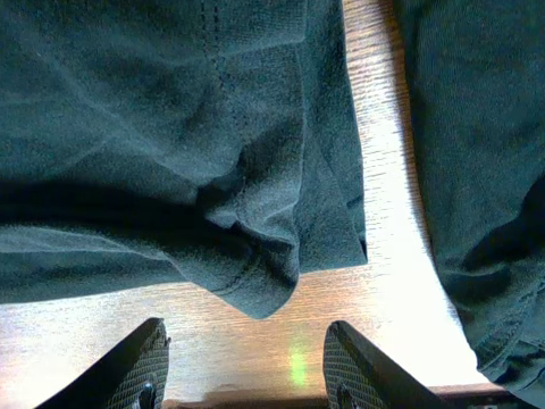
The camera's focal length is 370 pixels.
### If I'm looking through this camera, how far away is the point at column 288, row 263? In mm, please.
163 mm

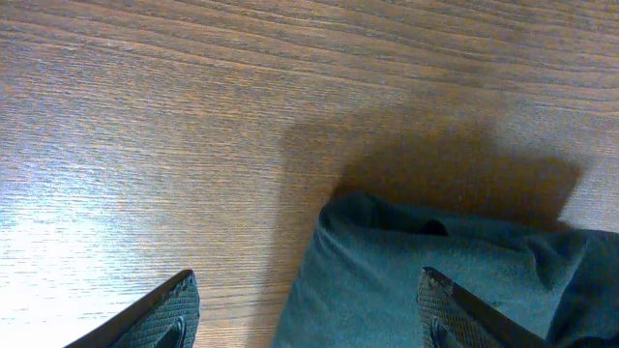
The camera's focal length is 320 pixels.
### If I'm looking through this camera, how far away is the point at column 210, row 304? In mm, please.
212 mm

